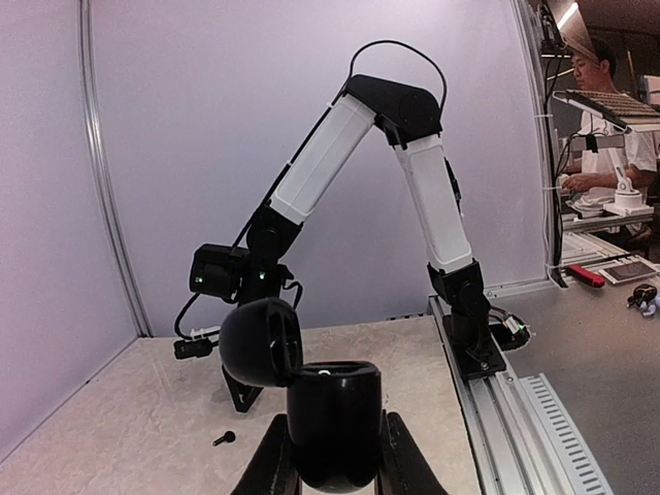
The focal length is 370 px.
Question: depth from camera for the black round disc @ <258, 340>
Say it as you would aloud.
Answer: Three inches

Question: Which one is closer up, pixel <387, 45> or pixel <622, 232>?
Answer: Pixel <387, 45>

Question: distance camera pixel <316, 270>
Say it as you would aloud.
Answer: Thirty-one inches

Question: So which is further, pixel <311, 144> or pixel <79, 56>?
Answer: Pixel <79, 56>

